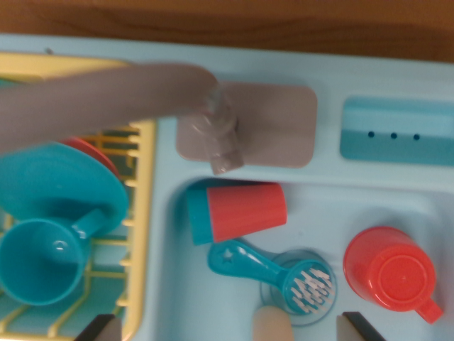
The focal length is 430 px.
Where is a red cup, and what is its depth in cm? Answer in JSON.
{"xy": [388, 270], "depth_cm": 29.1}
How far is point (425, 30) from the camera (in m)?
0.374
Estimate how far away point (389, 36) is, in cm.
37.5
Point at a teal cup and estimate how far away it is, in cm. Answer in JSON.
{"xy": [45, 251], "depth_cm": 32.4}
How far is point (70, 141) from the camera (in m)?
0.262
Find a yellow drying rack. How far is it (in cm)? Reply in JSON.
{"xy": [18, 67], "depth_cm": 27.4}
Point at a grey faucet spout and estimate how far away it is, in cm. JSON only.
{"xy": [60, 108], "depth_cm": 11.2}
